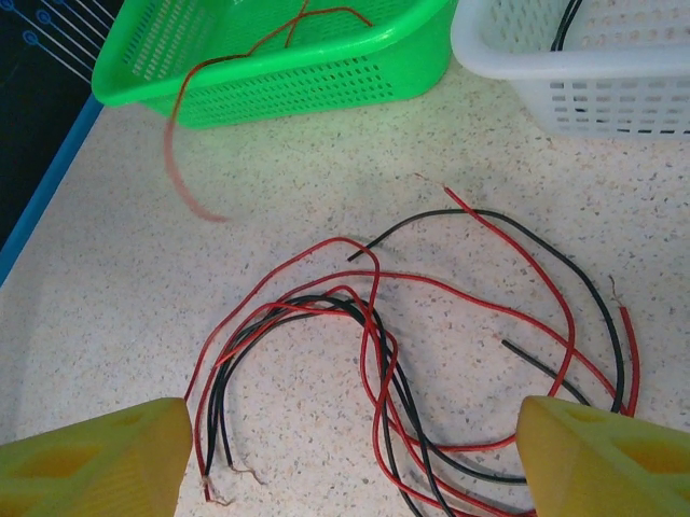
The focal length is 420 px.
Q1. How far away from the viewer does the spot at pixel (299, 299) sit? A rough figure will do.
A1. About 0.32 m

Q2. is the spot at pixel (659, 59) more distant from the lens than the spot at pixel (93, 288)
A2. No

Q3. Quick one: depth of the spot at pixel (577, 203)? A rough figure will do.
A3. About 0.26 m

